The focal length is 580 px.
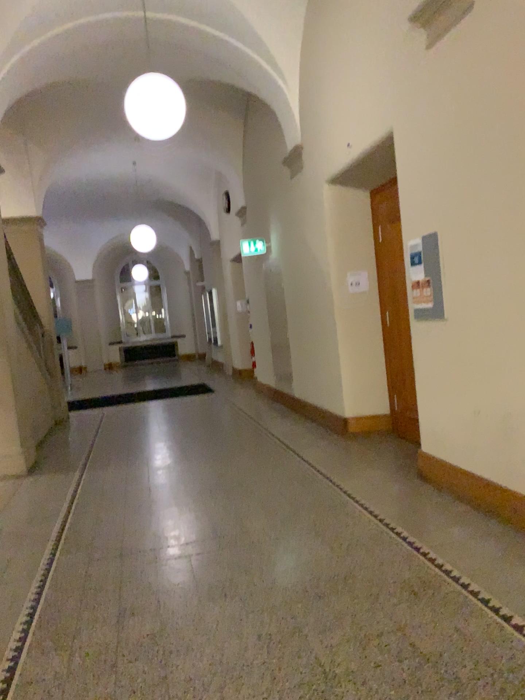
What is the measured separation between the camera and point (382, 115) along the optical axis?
4391 mm

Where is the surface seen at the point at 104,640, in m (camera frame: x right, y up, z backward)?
(-0.71, -1.35, -2.63)

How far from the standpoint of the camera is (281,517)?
392 cm

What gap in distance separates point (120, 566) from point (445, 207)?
3012mm

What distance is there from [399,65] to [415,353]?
2.09 metres

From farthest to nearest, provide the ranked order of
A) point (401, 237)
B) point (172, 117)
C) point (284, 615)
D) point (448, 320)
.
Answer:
point (172, 117) > point (401, 237) > point (448, 320) > point (284, 615)

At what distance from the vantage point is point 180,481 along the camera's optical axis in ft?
16.0

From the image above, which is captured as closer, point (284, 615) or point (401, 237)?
point (284, 615)

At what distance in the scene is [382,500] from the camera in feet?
13.2

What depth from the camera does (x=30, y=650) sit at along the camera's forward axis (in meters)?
2.62

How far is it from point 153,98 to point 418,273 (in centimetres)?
257

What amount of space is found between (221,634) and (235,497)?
1.81m

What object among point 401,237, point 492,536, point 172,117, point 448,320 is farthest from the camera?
point 172,117

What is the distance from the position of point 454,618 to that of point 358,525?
1.15 m

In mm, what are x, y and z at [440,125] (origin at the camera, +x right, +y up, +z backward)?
(1154, 1396, -3740)

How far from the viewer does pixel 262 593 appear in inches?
115

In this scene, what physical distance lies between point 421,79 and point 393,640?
3.39 m

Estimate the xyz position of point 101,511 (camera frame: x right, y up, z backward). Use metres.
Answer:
(-1.19, -1.26, -4.33)

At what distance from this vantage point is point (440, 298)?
13.2 ft

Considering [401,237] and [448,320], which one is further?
[401,237]

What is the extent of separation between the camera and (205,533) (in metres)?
3.76

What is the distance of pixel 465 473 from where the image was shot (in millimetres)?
3918
